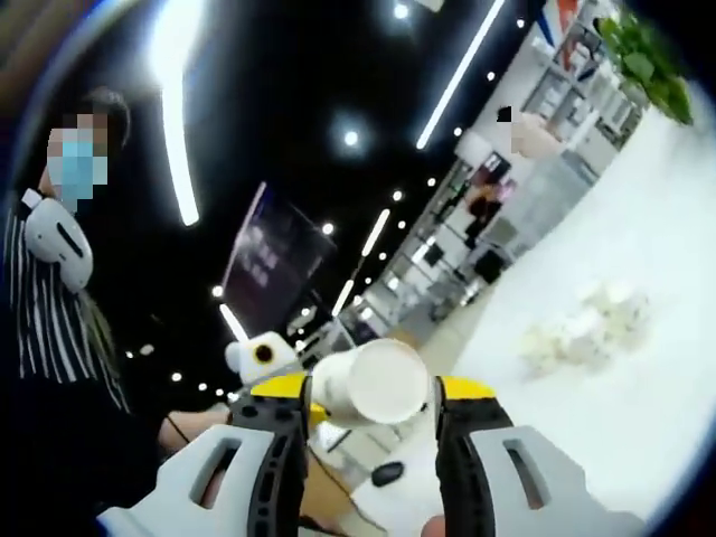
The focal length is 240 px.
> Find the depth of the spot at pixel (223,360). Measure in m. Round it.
around 4.01 metres
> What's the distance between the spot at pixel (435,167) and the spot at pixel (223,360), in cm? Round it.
around 614 centimetres
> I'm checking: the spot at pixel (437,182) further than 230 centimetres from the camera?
yes
